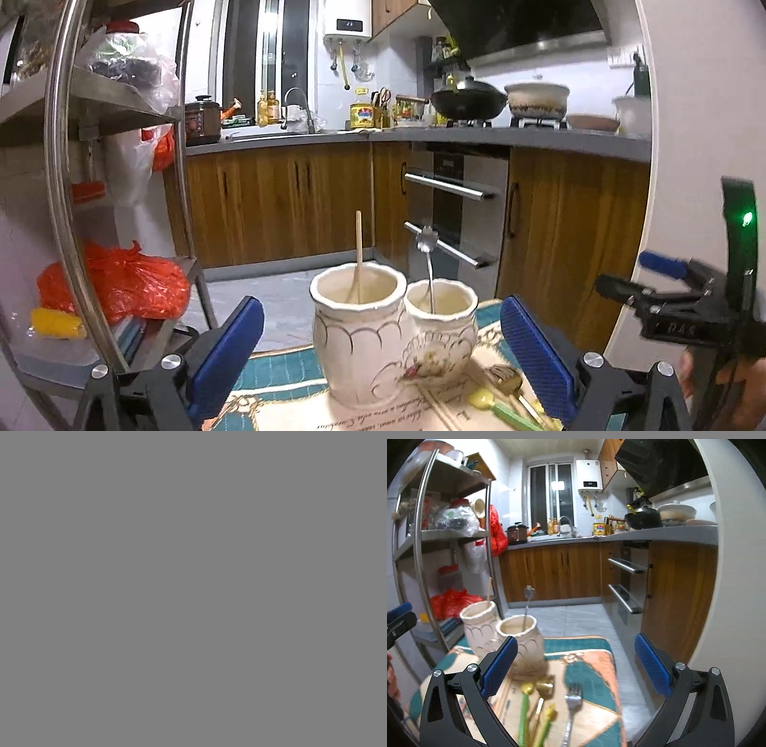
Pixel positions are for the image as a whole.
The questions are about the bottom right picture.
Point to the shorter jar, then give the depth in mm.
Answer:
(527, 643), 236 mm

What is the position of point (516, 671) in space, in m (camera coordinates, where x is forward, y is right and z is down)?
(0.255, -0.125, 0.159)

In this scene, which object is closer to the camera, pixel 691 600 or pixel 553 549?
pixel 691 600

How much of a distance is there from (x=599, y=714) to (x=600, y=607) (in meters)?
1.517

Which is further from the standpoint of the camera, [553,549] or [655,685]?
[553,549]

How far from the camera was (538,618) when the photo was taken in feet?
4.967

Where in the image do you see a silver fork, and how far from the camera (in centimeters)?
[573, 702], 18.0 centimeters

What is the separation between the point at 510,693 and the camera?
0.203 meters

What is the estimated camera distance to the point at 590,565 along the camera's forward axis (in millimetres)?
1620

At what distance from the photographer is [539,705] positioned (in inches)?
7.22

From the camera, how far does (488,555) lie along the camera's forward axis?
2.539ft

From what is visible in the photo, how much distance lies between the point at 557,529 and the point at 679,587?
1.974 meters

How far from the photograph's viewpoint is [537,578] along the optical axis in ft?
5.394

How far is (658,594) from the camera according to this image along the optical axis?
50.3 cm

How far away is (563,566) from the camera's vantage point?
161.2 centimetres

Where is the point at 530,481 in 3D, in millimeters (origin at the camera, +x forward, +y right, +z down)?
(1771, -766, -1883)

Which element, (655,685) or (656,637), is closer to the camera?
(655,685)

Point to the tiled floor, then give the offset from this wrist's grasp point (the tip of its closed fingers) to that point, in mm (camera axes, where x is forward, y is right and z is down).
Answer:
[572, 619], offset (1350, -50, 206)

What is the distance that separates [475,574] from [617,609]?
49.81 inches

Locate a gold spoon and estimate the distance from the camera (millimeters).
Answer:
[545,687], 206 millimeters

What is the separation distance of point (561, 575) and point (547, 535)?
0.796 metres
